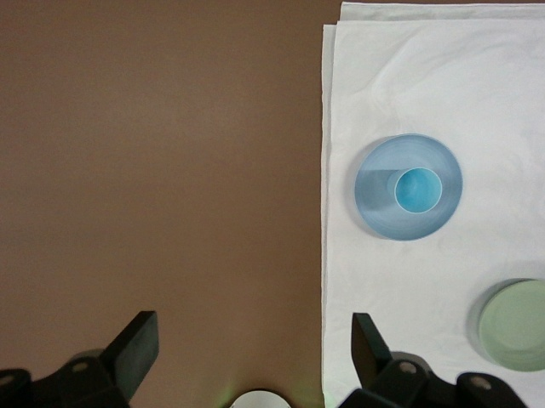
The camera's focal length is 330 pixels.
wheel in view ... No
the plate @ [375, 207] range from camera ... 62.2 cm
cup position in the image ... [417, 188]
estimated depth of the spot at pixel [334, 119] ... 60.1 cm
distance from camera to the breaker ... Not found
